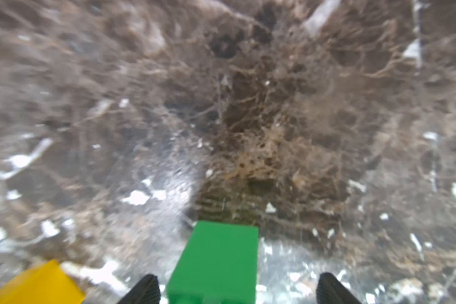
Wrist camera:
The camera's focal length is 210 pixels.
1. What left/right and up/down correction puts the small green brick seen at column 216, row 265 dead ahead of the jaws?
Left: 1.0 centimetres, up: 1.8 centimetres
